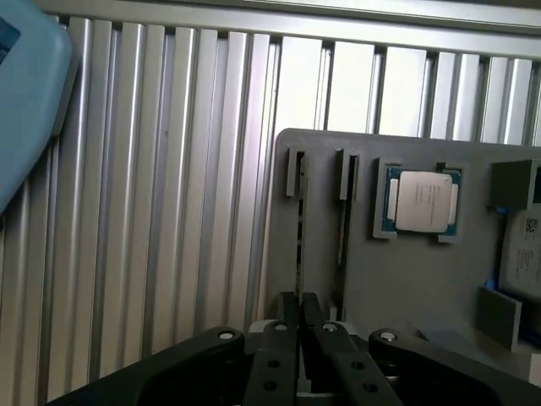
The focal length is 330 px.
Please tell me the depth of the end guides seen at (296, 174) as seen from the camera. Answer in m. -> 0.233 m
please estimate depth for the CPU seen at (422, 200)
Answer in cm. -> 23.2 cm
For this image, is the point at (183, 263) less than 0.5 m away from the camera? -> yes
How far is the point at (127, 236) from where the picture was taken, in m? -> 0.254 m
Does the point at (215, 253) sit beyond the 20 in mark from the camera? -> no
